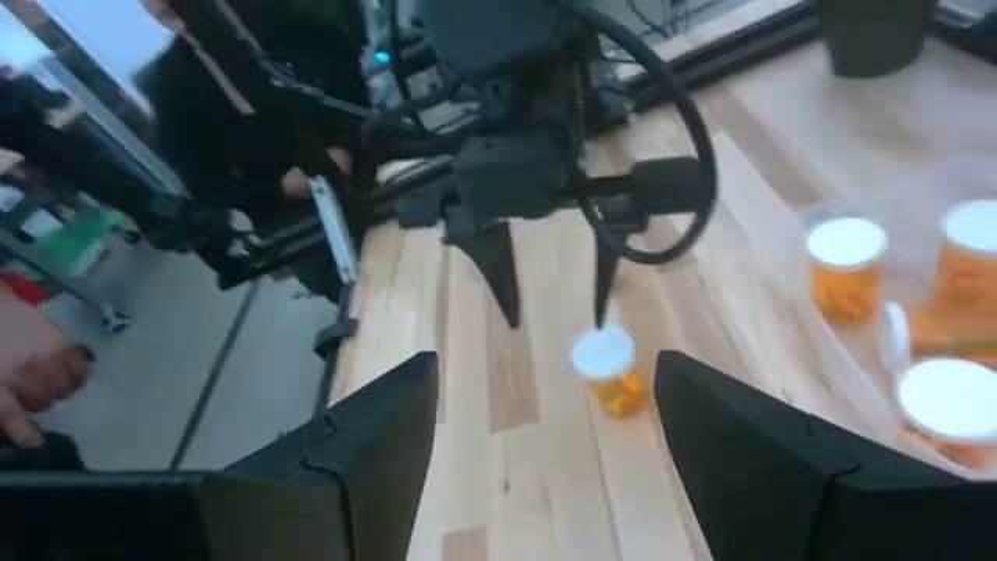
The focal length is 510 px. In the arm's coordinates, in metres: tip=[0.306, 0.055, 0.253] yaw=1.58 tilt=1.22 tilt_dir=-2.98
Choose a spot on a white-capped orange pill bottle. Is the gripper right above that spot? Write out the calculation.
White-capped orange pill bottle: at (968, 256)
Going straight down, the gripper lands: below the image
Offset right in the image ~ 0.209 m
Offset up in the image ~ 0.164 m
Image right, in the arm's axes = (cos(yaw), sin(yaw)) = (cos(1.58), sin(1.58)) = (-0.009, 1.000)
Image up, in the arm's axes = (-sin(yaw), cos(yaw)) = (-1.000, -0.009)
Move = offset right * image right + offset up * image up = 0.209 * (-0.009, 1.000) + 0.164 * (-1.000, -0.009) = (-0.166, 0.208) m
New position = tip + move = (0.306, 0.055) + (-0.166, 0.208) = (0.140, 0.263) m
Length of the move = sqrt((-0.166)**2 + 0.208**2) = 0.266 m
Lined up (within 0.02 m)? 0.266 >= 0.02, so no
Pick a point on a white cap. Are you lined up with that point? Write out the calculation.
White cap: at (603, 356)
Going straight down, the gripper lands: below the image
Offset right in the image ~ -0.018 m
Offset up in the image ~ 0.161 m
Image right, in the arm's axes = (cos(yaw), sin(yaw)) = (cos(1.58), sin(1.58)) = (-0.009, 1.000)
Image up, in the arm's axes = (-sin(yaw), cos(yaw)) = (-1.000, -0.009)
Move = offset right * image right + offset up * image up = -0.018 * (-0.009, 1.000) + 0.161 * (-1.000, -0.009) = (-0.161, -0.019) m
New position = tip + move = (0.306, 0.055) + (-0.161, -0.019) = (0.145, 0.036) m
Length of the move = sqrt((-0.161)**2 + (-0.019)**2) = 0.162 m
Lined up (within 0.02 m)? 0.162 >= 0.02, so no
